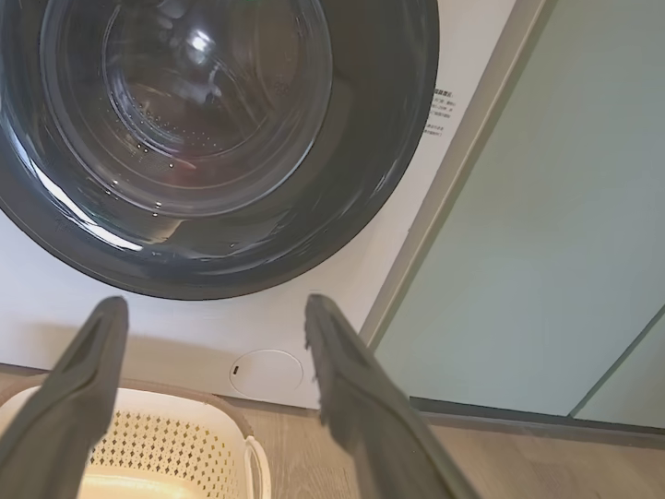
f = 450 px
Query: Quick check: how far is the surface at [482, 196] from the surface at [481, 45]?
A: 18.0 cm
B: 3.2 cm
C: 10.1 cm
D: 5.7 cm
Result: A
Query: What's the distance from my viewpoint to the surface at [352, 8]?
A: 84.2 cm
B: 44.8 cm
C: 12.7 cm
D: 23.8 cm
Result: B
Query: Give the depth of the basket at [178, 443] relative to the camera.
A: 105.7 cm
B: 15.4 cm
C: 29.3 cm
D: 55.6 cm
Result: D
